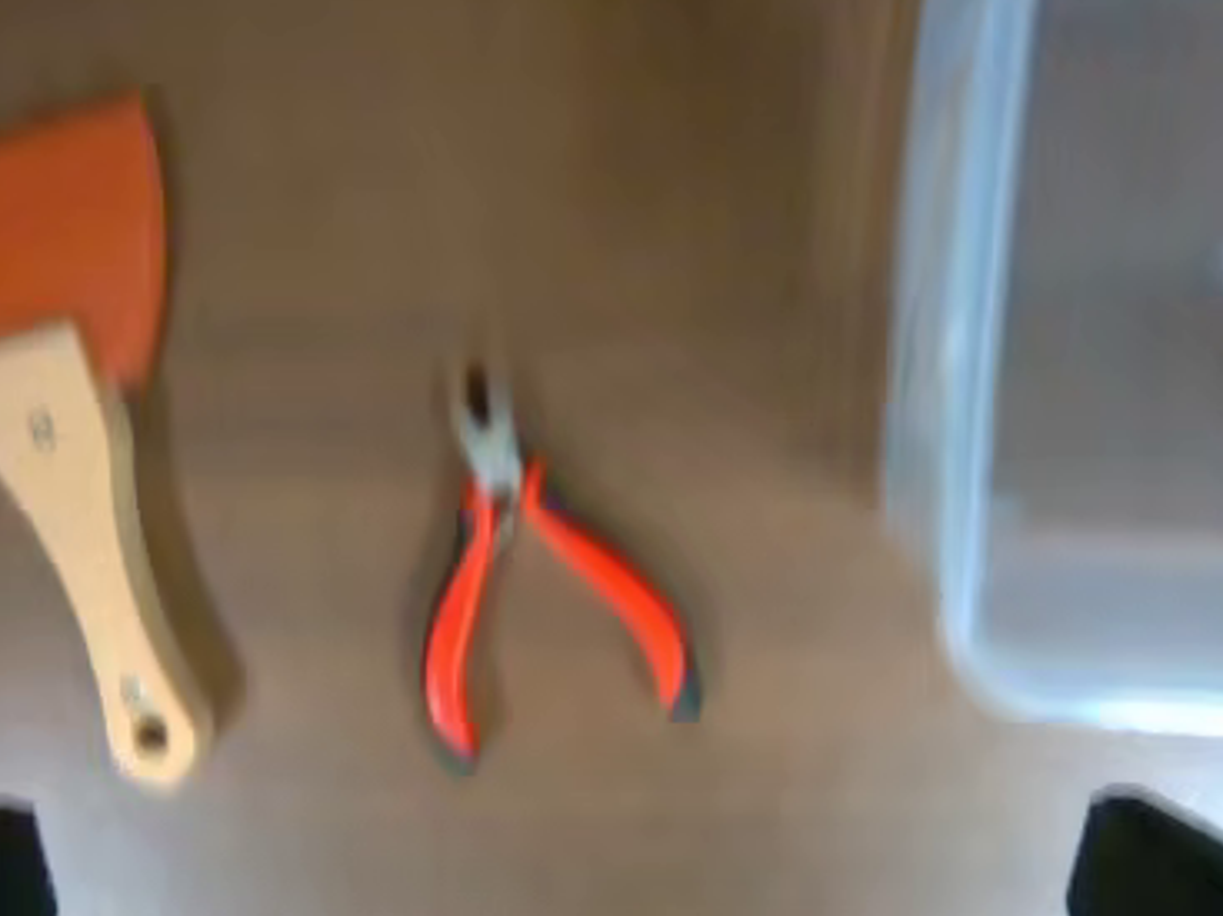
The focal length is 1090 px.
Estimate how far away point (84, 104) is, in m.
0.288
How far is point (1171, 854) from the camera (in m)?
0.081
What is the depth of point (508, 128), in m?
0.284
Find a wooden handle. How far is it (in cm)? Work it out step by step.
Position in the image: (51, 418)
Opposite edges: (17, 339), (192, 760)
Size in pixels = sqrt((192 - 17)**2 + (760 - 339)**2) = 456 px
Physical size ~ 12.3 cm
Depth = focal length * physical size / size in pixels = 1090 * 12.3 / 456 = 29.4 cm
